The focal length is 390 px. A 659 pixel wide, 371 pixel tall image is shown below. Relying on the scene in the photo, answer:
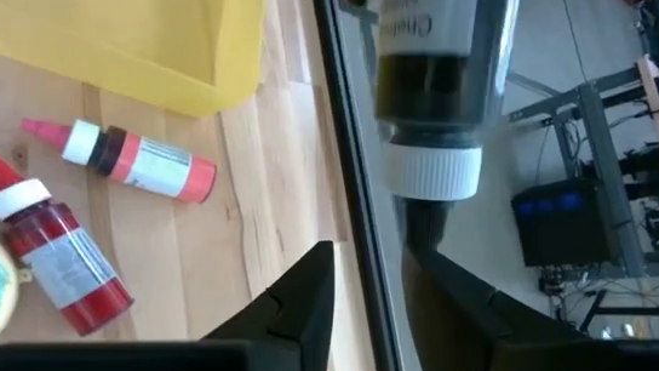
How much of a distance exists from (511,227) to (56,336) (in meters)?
2.55

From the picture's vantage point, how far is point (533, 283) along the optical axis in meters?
2.45

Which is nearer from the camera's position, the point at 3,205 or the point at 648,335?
the point at 3,205

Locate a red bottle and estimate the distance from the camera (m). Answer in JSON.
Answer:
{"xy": [56, 249], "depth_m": 0.225}

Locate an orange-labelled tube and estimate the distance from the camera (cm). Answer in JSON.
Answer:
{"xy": [136, 160], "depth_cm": 26.6}

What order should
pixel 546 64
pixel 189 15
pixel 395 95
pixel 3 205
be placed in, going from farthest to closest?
pixel 546 64 → pixel 189 15 → pixel 3 205 → pixel 395 95

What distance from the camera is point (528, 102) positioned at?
3018 millimetres

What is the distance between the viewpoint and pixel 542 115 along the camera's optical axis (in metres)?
2.97

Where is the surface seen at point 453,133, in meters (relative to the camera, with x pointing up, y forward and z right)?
(0.013, 0.098, 0.031)

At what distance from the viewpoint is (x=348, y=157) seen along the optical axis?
0.43m

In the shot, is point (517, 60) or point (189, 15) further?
point (517, 60)

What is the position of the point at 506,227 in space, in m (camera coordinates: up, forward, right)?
(-0.255, 2.383, 1.088)

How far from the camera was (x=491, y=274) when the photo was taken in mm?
2153

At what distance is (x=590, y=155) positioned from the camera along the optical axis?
2.66 meters

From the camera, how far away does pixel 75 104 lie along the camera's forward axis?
281 mm

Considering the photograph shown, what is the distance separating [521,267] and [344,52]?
235.2 centimetres

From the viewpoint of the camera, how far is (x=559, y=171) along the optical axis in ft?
10.20

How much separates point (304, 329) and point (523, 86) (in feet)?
11.30

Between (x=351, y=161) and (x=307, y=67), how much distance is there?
0.12 m
